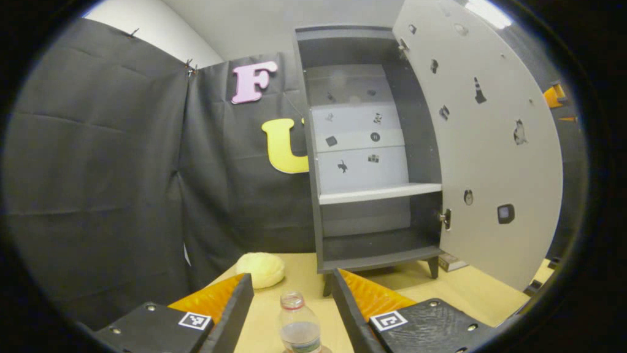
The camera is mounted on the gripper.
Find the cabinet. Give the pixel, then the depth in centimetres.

(367, 155), 78.0 cm

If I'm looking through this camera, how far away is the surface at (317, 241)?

~48.7 cm

